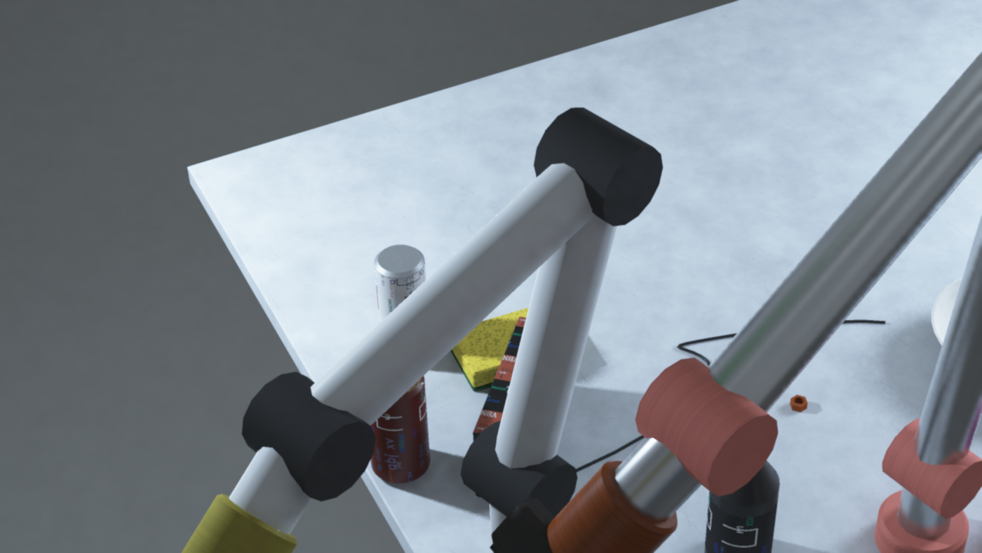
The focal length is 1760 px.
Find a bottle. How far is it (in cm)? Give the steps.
Position in the image: (744, 516)
Edges: (708, 504), (776, 510)
Size in the image = √((776 − 708)² + (510 − 504)²) = 68 px
Actual size ≈ 6.1 cm
Distance from the camera = focal length × actual size / size in the image = 1760 × 6.1 / 68 = 157.9 cm
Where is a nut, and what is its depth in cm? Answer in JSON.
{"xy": [798, 406], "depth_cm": 183.5}
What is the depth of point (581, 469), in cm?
178.4
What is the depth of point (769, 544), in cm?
165.7
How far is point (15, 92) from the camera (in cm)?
389.7
